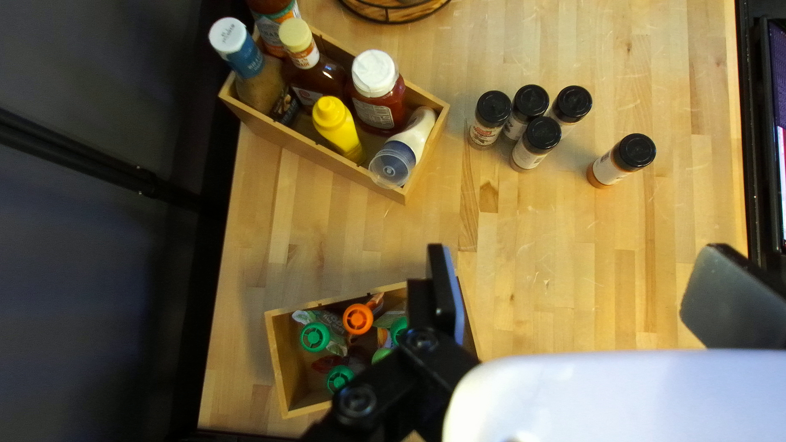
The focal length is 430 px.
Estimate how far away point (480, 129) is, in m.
0.586
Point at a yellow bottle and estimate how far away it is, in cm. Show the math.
Location: (334, 123)
Endpoints: (328, 140), (352, 120)
Size in the image = √((352 - 328)² + (140 - 120)²) = 31 px
True size ≈ 3.9 cm
Depth = focal length · true size / size in the image = 430 · 3.9 / 31 = 54.1 cm
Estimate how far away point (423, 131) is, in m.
0.574
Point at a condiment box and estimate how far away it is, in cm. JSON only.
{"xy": [299, 138], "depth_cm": 57.2}
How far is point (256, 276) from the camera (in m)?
0.645
